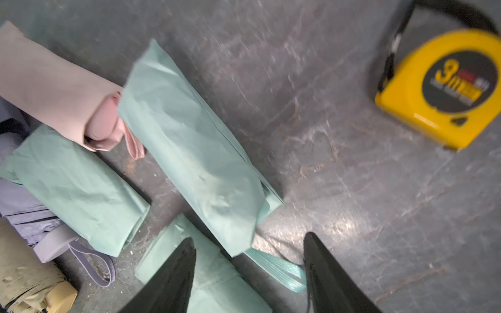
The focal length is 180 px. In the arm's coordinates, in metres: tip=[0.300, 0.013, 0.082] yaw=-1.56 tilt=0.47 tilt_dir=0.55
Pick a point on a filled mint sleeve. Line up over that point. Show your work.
Filled mint sleeve: at (189, 152)
Going straight down, the gripper lands at: (258, 224)
Error right in the picture ≈ -0.055 m
Error up in the picture ≈ 0.048 m
Picture right, in the arm's axes = (cos(yaw), sin(yaw)) = (cos(-1.56), sin(-1.56)) = (0.011, -1.000)
Picture up, in the arm's axes = (-sin(yaw), cos(yaw)) = (1.000, 0.011)
Move = error right × picture right + error up × picture up = -0.055 × (0.011, -1.000) + 0.048 × (1.000, 0.011) = (0.047, 0.056) m
Goal = tip + move = (0.300, 0.013) + (0.047, 0.056) = (0.347, 0.069) m
Length of the move = √(0.047² + 0.056²) = 0.073 m
Lined up to begin with (within 0.02 m)? 0.073 ≥ 0.02, so no
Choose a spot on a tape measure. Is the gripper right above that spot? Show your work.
Tape measure: at (447, 89)
Going straight down, the gripper lands at: (258, 224)
Error right in the picture ≈ 0.114 m
Error up in the picture ≈ 0.087 m
Picture right, in the arm's axes = (cos(yaw), sin(yaw)) = (cos(-1.56), sin(-1.56)) = (0.011, -1.000)
Picture up, in the arm's axes = (-sin(yaw), cos(yaw)) = (1.000, 0.011)
Move = error right × picture right + error up × picture up = 0.114 × (0.011, -1.000) + 0.087 × (1.000, 0.011) = (0.088, -0.113) m
Goal = tip + move = (0.300, 0.013) + (0.088, -0.113) = (0.388, -0.100) m
Length of the move = √(0.088² + (-0.113)²) = 0.143 m
Lined up (within 0.02 m)? 0.143 ≥ 0.02, so no
